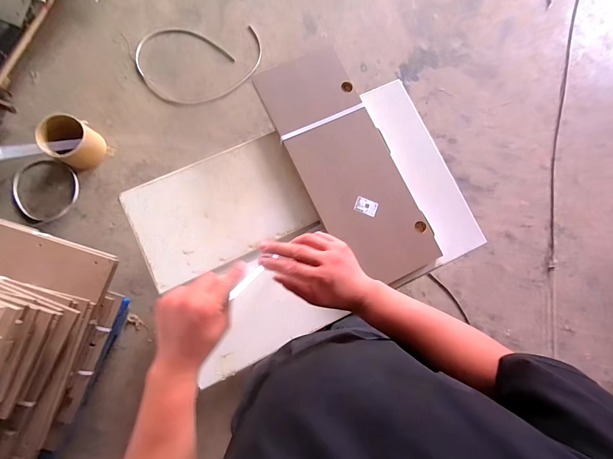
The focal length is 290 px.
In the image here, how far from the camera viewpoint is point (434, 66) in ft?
5.949

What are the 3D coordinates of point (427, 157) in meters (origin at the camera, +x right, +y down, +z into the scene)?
(0.373, -0.222, 0.907)

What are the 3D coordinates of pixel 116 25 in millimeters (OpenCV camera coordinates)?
(-1060, -1136, 1635)

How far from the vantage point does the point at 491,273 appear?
5.353 ft

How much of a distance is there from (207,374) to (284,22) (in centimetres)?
193.3

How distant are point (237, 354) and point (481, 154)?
5.750ft

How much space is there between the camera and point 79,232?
4.709ft

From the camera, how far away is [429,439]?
216 mm

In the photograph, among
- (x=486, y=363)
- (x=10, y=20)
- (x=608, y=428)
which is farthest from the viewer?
(x=10, y=20)

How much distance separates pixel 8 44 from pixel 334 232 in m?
1.868

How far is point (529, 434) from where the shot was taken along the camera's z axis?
0.716ft

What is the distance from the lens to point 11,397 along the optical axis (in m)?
0.908

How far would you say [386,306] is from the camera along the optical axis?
1.373ft

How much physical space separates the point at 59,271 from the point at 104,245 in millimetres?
292

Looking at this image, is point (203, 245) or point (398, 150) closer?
point (203, 245)

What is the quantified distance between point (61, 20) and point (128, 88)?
17.08 inches

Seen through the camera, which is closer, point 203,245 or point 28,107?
point 203,245

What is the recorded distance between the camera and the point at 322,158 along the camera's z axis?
84.0 cm

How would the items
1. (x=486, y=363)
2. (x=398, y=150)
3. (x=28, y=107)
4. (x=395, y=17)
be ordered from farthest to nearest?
(x=395, y=17), (x=28, y=107), (x=398, y=150), (x=486, y=363)

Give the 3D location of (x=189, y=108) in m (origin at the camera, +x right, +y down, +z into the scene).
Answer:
(-0.658, -0.679, 1.650)

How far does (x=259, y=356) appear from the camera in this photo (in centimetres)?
77.9

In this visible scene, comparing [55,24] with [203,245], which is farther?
[55,24]

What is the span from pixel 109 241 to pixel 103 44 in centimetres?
107.5
